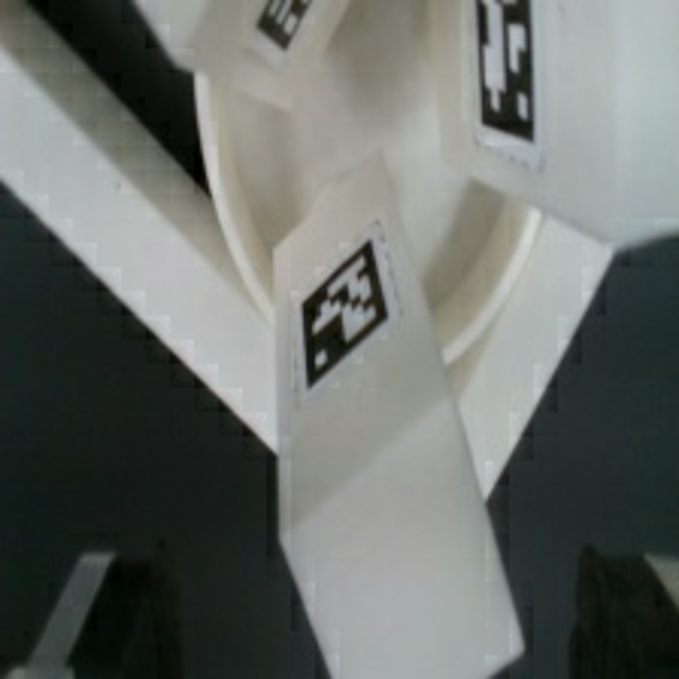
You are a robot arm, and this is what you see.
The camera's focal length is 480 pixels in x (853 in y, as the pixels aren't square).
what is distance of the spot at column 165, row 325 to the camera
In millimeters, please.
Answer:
148 millimeters.
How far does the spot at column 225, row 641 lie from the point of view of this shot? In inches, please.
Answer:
Estimated at 8.3 inches.
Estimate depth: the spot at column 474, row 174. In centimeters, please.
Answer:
About 12.0 centimeters.
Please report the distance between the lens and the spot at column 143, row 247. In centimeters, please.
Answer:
Close to 14.3 centimeters.
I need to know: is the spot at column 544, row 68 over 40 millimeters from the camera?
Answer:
yes
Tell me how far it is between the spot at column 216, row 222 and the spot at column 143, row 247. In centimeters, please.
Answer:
Around 2.6 centimeters.
